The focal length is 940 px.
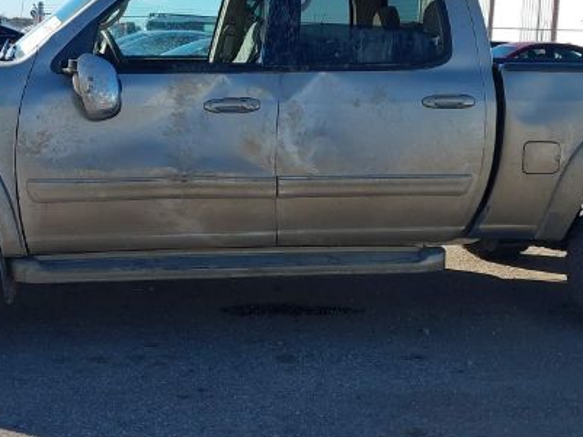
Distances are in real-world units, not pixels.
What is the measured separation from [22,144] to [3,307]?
4.37 ft

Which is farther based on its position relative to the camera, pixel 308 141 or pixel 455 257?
pixel 455 257

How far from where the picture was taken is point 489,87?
4.83 metres

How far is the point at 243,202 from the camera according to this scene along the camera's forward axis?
466 centimetres

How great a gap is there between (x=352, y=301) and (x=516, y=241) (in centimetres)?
104

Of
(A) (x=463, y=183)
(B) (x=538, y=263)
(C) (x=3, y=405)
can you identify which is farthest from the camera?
(B) (x=538, y=263)

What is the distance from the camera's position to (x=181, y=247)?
472 cm

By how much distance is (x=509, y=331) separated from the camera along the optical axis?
5.23 m

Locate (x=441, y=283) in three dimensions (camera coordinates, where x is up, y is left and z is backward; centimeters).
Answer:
(-42, -97, -615)

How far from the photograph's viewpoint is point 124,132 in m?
4.48

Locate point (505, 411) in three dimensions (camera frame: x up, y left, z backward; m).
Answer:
(-0.83, -0.92, -4.15)

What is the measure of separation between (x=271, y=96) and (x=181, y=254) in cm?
91

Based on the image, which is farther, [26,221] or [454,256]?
[454,256]

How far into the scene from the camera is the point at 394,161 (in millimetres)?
4740

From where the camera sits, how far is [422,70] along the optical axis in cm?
481

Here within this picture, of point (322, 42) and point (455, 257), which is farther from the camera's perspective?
point (455, 257)

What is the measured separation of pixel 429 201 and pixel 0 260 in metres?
2.17

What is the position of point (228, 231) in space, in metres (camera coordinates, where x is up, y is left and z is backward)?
(-0.06, 0.31, -4.72)

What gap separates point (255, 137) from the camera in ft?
15.1

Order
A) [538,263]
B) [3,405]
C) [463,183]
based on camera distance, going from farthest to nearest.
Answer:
[538,263], [463,183], [3,405]

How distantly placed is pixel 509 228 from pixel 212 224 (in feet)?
5.27

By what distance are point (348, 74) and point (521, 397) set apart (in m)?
1.74

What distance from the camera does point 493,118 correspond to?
4.81 meters
